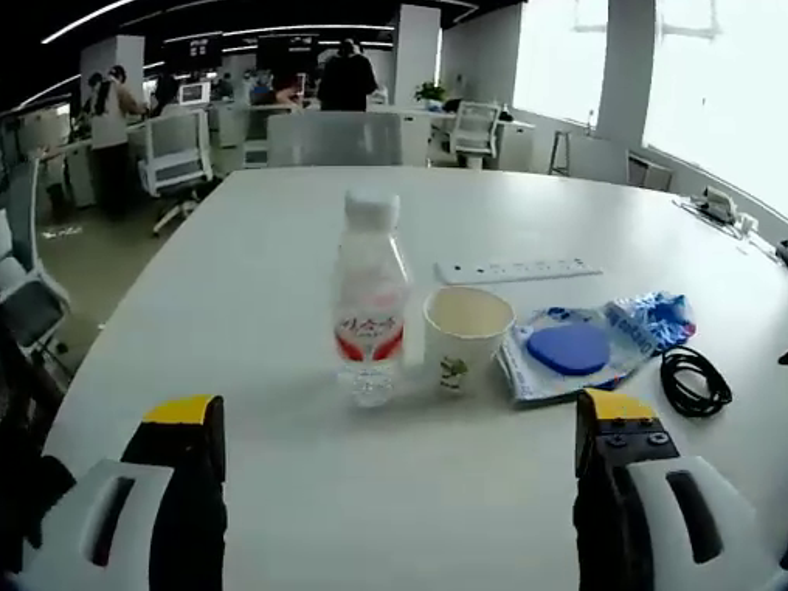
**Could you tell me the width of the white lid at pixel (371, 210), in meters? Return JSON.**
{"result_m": 0.022}

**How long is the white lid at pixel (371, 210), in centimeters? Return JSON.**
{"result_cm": 3.0}

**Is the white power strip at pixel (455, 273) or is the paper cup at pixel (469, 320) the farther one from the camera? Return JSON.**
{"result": "white power strip"}

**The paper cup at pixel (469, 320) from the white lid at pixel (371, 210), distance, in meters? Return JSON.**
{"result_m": 0.151}

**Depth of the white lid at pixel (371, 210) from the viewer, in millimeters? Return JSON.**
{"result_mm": 178}

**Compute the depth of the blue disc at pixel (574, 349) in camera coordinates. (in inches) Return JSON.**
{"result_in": 11.9}

